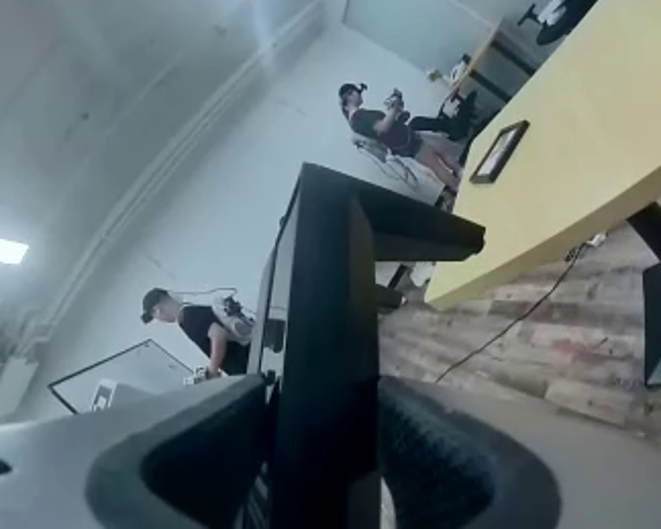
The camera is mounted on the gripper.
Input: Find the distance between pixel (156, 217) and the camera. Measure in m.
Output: About 3.235 m.
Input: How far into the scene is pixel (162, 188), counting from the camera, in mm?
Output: About 3265 mm.
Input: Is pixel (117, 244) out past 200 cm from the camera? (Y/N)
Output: Y.
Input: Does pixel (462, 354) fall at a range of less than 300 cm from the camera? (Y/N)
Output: Y.
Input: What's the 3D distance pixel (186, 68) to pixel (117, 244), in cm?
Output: About 216.6 cm.
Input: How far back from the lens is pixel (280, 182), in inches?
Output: About 134.3 in.
